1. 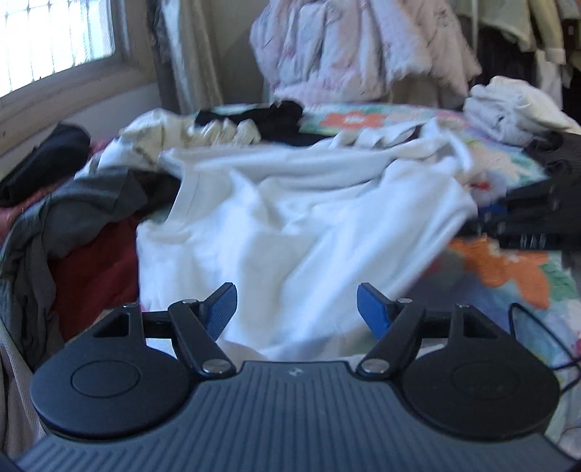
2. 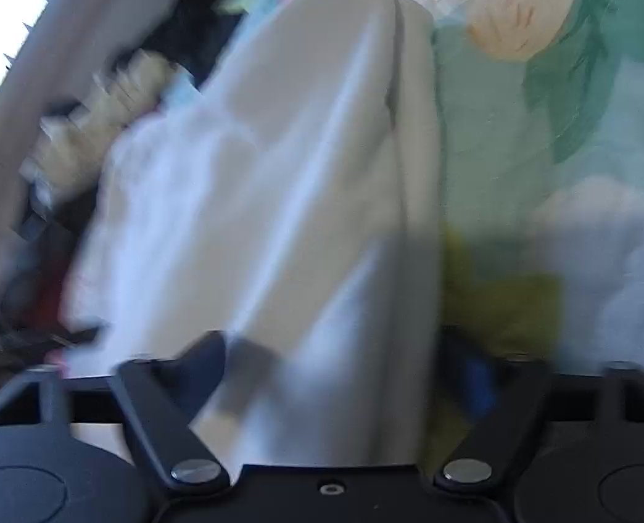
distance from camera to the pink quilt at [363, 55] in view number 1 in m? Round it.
0.78
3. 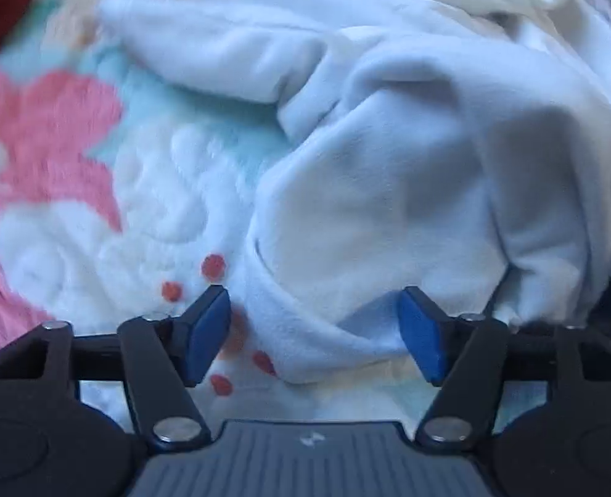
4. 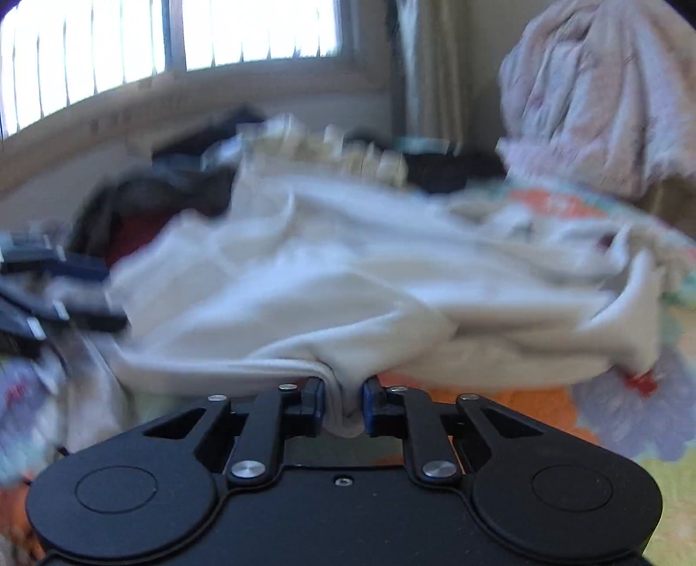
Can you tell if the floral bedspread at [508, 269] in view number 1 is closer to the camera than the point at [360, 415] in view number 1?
no
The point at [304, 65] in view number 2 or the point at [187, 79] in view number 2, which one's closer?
point at [304, 65] in view number 2
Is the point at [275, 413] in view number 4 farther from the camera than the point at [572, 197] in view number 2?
no
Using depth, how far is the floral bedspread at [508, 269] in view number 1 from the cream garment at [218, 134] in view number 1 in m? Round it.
0.52
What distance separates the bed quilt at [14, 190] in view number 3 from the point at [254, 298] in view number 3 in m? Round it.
0.11
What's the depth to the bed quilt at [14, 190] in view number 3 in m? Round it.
0.16
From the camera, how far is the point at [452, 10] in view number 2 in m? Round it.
0.18
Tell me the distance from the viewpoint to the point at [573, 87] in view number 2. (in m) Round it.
0.12
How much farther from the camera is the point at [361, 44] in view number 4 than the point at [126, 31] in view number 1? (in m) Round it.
0.20
